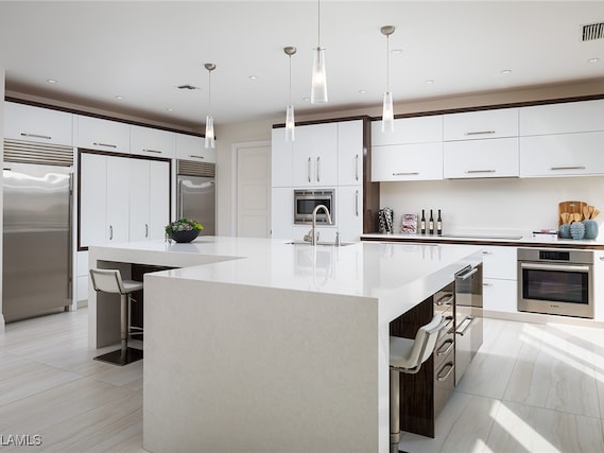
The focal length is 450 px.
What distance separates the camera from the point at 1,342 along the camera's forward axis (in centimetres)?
395

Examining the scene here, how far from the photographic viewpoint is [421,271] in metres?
2.11

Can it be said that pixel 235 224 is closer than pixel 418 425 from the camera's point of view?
No

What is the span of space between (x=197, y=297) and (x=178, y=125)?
18.5 feet

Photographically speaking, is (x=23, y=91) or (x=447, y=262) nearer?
(x=447, y=262)

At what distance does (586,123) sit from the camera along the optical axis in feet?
14.6

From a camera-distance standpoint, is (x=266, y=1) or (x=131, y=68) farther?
(x=131, y=68)

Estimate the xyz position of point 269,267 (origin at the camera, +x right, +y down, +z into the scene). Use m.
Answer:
(-0.16, 0.21, 2.27)

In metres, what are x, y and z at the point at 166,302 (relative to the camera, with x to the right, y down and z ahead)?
(-0.62, 0.35, 2.07)

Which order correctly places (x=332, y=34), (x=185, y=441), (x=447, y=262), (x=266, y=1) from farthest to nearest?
(x=332, y=34)
(x=266, y=1)
(x=447, y=262)
(x=185, y=441)

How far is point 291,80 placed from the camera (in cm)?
462

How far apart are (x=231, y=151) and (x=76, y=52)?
128 inches

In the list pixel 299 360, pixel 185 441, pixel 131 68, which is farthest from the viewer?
pixel 131 68

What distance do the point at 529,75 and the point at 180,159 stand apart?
4491 mm

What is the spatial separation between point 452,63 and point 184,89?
2.84m

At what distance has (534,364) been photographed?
3.33 m

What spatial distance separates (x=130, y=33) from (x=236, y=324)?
2.65 metres

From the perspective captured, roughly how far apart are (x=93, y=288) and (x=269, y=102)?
10.3 ft

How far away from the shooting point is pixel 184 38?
11.7ft

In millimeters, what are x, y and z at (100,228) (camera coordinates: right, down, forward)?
(-2391, 25, 5387)

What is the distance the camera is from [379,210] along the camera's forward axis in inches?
227

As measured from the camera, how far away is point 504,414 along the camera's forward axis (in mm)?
2517

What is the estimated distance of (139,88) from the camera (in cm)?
499
